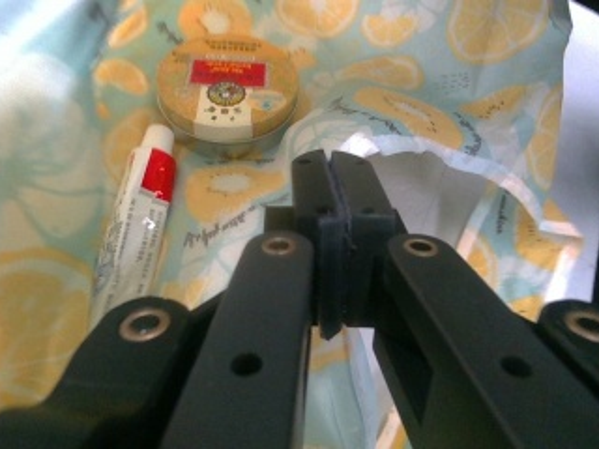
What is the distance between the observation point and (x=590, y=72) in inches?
12.58

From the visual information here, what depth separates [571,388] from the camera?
4.6 centimetres

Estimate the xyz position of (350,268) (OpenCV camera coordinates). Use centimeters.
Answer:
(1.1, 0.9, 8.6)

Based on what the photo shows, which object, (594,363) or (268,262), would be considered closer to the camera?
(594,363)

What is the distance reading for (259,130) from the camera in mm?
223

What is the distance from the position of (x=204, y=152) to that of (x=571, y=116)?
0.266 meters

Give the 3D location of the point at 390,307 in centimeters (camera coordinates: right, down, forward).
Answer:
(1.8, 1.7, 8.0)

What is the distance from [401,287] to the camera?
70 mm

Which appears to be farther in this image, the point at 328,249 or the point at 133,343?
the point at 328,249

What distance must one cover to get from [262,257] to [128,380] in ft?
0.104

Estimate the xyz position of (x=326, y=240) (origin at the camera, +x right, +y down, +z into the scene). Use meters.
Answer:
(0.005, 0.003, 0.082)

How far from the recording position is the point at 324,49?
0.263m

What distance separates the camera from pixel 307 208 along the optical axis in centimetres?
8.6

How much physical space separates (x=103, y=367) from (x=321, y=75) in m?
0.244

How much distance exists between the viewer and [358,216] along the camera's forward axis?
0.083 m

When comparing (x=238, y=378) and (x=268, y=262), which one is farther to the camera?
(x=268, y=262)

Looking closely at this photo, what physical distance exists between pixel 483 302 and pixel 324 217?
0.109ft

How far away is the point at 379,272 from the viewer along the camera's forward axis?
0.084 meters

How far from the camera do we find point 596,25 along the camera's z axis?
34.2cm

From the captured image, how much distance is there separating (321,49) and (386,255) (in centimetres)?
22.2
